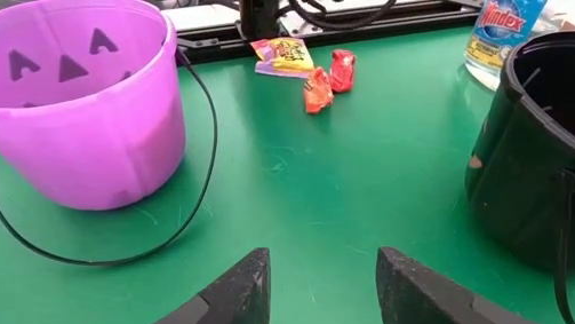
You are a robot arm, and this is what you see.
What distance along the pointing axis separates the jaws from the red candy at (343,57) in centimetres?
approx. 43.0cm
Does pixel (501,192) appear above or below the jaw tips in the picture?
above
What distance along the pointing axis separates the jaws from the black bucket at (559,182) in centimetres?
approx. 12.8cm
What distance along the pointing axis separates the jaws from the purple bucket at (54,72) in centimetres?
approx. 28.8cm
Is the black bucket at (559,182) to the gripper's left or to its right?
right
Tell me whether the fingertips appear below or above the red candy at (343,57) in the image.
below
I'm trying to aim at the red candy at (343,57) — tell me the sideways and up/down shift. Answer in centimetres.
right: 6.1cm / up: 6.4cm
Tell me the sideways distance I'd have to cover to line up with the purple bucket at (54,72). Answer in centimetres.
left: 24.2cm
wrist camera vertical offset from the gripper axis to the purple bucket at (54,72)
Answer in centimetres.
up: 4.9cm
